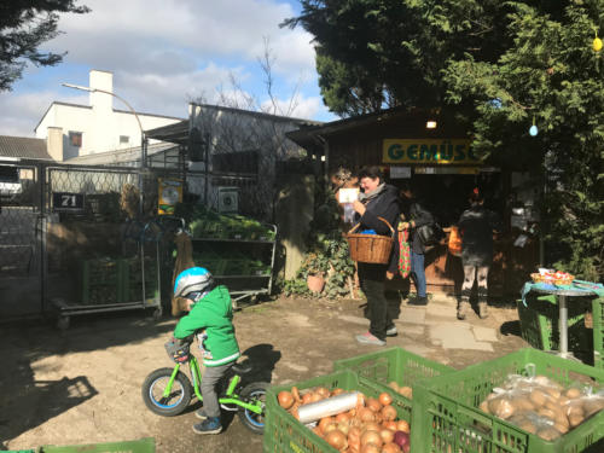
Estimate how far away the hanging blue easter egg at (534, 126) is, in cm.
545.7
